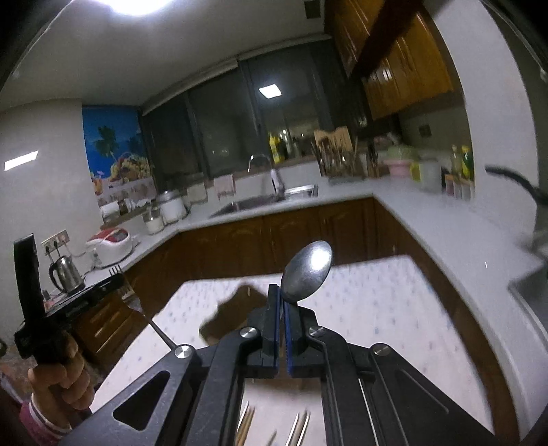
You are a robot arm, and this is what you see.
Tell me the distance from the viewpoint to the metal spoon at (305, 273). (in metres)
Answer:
Close to 0.108 metres.
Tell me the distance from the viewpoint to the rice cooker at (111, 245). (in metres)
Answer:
Close to 0.975 metres.
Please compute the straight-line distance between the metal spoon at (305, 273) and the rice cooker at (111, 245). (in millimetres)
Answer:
Looks like 1339 millimetres.
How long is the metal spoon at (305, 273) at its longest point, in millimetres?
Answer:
Roughly 38 millimetres at its longest.
